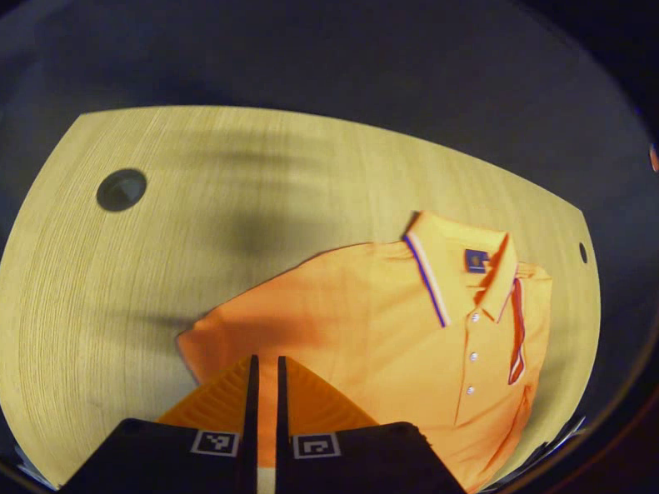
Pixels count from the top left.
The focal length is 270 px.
Of the shirt near (405,344) and the sleeve near (214,344), which one is farther from the camera?
The shirt.

What depth does the camera see pixel (104,223) at? (in centimeters)
16.4 cm.

From where this photo was taken, how far away is pixel (404,385)? (in centimeters)
18.2 cm.

Quick check: how far is the tabletop near (89,310) from the sleeve near (214,344)? (in centimeters)
10.7 cm.

The tabletop near (89,310) and pixel (302,180): which of them is farther from the lens?
Pixel (302,180).

